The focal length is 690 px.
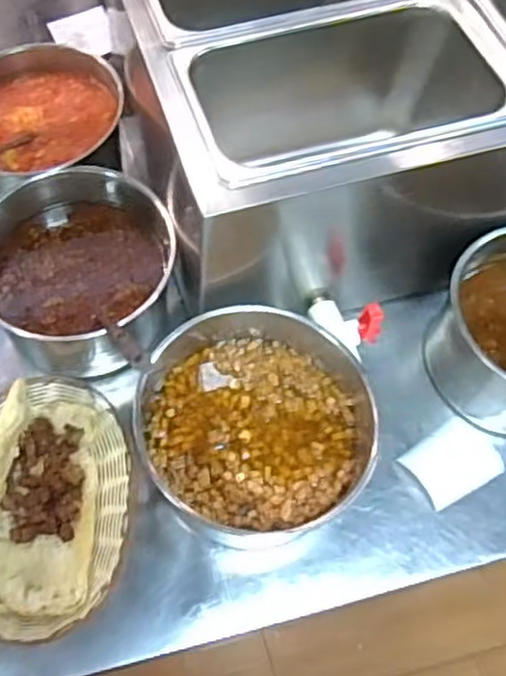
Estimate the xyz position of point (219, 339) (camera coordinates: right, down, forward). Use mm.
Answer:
(-32, 1, 611)

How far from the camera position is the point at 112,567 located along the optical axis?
557 millimetres

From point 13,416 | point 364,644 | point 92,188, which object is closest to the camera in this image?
point 13,416

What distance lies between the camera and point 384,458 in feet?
2.16

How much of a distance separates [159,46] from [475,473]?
0.47 metres

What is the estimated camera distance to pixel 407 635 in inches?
50.12

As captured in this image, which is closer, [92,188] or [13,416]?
[13,416]

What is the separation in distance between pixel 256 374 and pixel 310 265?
6.12 inches

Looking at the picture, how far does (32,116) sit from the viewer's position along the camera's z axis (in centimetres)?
70.6

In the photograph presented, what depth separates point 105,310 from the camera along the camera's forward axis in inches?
24.60

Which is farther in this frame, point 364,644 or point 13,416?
point 364,644

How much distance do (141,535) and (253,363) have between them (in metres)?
0.18

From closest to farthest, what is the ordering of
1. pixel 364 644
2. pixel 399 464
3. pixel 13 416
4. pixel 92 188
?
pixel 13 416 → pixel 92 188 → pixel 399 464 → pixel 364 644

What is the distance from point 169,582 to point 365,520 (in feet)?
0.60

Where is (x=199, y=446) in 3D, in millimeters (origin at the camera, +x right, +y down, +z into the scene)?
(-47, 91, 583)

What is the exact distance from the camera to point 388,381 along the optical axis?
677mm

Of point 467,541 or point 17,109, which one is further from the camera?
point 17,109

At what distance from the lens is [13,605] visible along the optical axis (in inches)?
20.96

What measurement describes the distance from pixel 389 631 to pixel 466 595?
14.4 centimetres

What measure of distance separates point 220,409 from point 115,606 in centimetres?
18.4

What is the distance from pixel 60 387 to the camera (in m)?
0.62

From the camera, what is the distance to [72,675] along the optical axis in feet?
1.79

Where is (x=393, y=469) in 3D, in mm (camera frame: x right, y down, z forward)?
(124, 118, 659)
